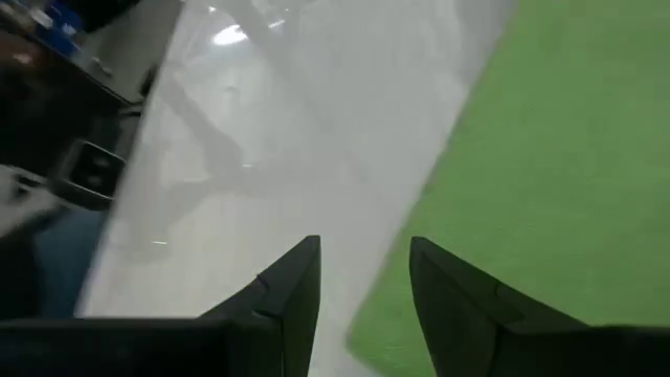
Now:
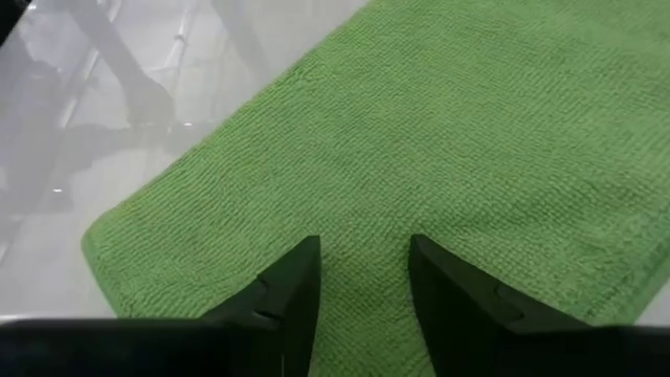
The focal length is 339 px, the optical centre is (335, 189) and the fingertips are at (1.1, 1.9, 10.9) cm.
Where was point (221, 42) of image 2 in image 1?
[268, 91]
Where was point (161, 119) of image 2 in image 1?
[233, 168]
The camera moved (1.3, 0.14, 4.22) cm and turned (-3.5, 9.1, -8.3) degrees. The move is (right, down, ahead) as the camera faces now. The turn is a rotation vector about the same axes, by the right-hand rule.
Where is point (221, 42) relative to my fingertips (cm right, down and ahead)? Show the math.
Same point in image 1: (268, 91)
Lens distortion: small
With the camera's turn undone = (268, 91) rotated by (3.5, -9.1, 8.3) degrees = (226, 50)
Parallax in y = 50 − 42 = 8 px, too small to triangulate
Depth by eye ≈ 19.4 cm
Right of the camera = (x − centre x) × depth ÷ focal length = (221 − 335) × 19.4 ÷ 339 = -6.5 cm
Down from the camera = (y − centre y) × depth ÷ focal length = (42 − 189) × 19.4 ÷ 339 = -8.4 cm
Offset = (right, down, depth) − fingertips = (-6.5, -8.4, 19.4) − (1.1, 1.9, 10.9) = (-7.6, -10.3, 8.5) cm
Between the fingers? no
